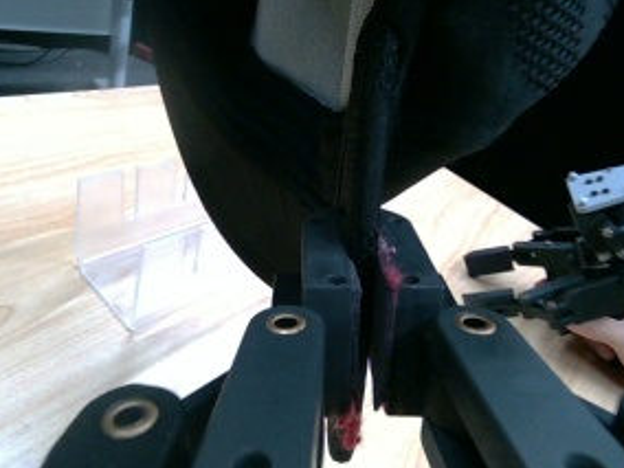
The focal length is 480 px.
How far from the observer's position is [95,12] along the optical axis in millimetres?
1614

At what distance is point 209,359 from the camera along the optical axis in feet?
0.92

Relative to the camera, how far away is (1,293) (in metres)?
0.27

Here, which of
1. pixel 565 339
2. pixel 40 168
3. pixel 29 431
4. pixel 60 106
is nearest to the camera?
pixel 29 431

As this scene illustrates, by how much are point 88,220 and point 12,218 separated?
7.3 cm

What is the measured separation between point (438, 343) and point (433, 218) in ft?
1.46

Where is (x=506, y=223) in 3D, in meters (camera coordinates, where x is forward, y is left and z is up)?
(0.548, -0.223, 0.013)

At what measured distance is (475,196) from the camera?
0.58 meters

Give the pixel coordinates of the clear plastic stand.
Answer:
(139, 240)

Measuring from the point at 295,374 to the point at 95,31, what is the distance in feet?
6.29

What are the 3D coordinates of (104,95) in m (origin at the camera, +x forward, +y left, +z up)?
(0.488, 0.216, 0.144)

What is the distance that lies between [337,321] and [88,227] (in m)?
0.25

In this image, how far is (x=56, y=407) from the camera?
0.23 meters

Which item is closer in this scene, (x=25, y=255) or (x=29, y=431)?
(x=29, y=431)

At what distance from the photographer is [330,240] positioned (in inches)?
3.73

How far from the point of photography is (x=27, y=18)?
4.876 feet

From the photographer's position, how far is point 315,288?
0.08 m

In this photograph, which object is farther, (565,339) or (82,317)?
(565,339)
